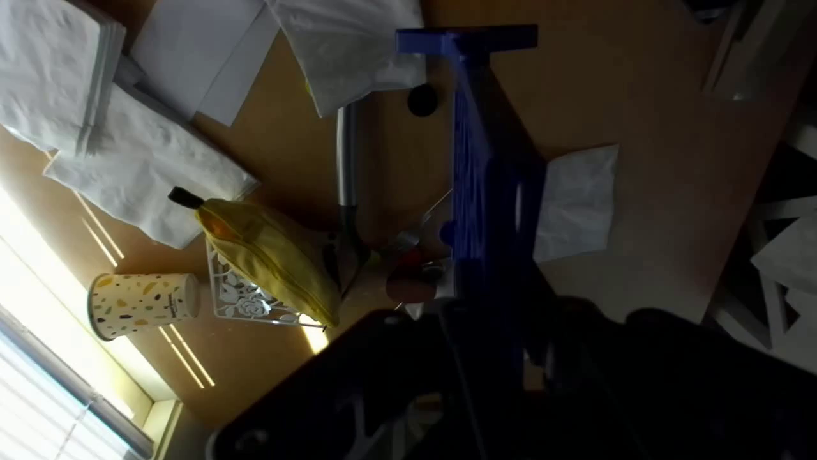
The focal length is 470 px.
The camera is 45.9 centimetres above the table.
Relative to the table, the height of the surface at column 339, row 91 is 3.9 centimetres.
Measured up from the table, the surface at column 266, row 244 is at 6.1 centimetres.
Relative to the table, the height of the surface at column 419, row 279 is 2.4 centimetres.
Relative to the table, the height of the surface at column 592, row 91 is 0.0 centimetres.
